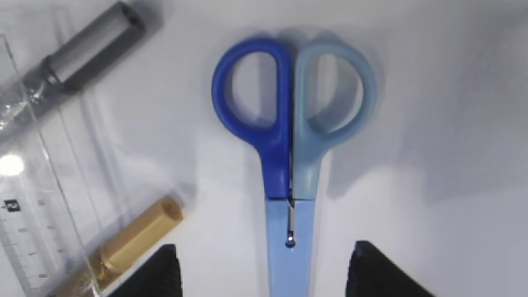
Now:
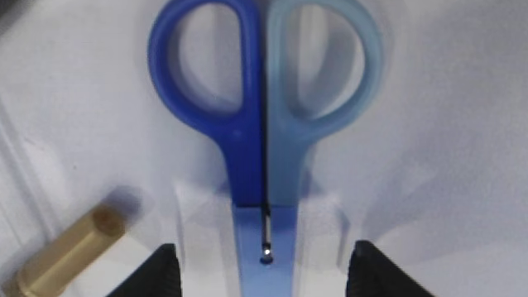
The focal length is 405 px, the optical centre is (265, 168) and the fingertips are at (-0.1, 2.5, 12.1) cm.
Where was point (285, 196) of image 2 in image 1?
[306, 191]
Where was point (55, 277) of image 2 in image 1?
[128, 252]
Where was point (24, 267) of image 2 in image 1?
[104, 245]
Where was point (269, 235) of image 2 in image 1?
[292, 224]
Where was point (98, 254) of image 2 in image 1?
[163, 234]
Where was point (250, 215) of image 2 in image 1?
[278, 207]
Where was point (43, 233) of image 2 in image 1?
[119, 220]
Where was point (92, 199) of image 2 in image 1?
[159, 192]
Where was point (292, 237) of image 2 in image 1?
[311, 224]
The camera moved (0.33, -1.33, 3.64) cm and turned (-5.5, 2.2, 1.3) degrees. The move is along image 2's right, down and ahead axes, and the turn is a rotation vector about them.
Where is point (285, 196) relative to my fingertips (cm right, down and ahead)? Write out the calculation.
Match in image 1: (306, 191)
Lens distortion: small
Without the rotation = (306, 191) rotated by (5.5, -2.2, -1.3) degrees = (290, 151)
Shift in y = 151 - 196 = -45 px
Pixels from centre = 151 - 168 = -17 px
Depth = (focal length × move down - pixels from centre × move ahead) / shift = (405 × (-1.33) - (-17) × 3.64) / (-45) = (-538.65 - (-61.88)) / (-45) = -476.77 / (-45) = 10.6 cm
Right of the camera = (x - centre x) × depth / focal length = (285 - 265) × 10.6 / 405 = 0.5 cm
Down from the camera = (y - centre y) × depth / focal length = (196 - 168) × 10.6 / 405 = 0.7 cm
Offset = (right, down, depth) - fingertips = (0.5, 0.7, 10.6) - (-0.1, 2.5, 12.1) = (0.6, -1.8, -1.5) cm
Is that point where the fingertips would close? no
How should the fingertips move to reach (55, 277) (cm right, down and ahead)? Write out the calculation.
Match in image 1: (128, 252)
Lens distortion: small
Without the rotation = (128, 252) rotated by (5.5, -2.2, -1.3) degrees = (114, 216)
Shift in y = 216 - 277 = -61 px
Pixels from centre = 216 - 168 = 48 px
Depth = (focal length × move down - pixels from centre × move ahead) / shift = (405 × (-1.33) - 48 × 3.64) / (-61) = (-538.65 - 174.72) / (-61) = -713.37 / (-61) = 11.7 cm
Right of the camera = (x - centre x) × depth / focal length = (55 - 265) × 11.7 / 405 = -6.1 cm
Down from the camera = (y - centre y) × depth / focal length = (277 - 168) × 11.7 / 405 = 3.1 cm
Offset = (right, down, depth) - fingertips = (-6.1, 3.1, 11.7) - (-0.1, 2.5, 12.1) = (-6.0, 0.6, -0.4) cm
Is that point where the fingertips would close? no
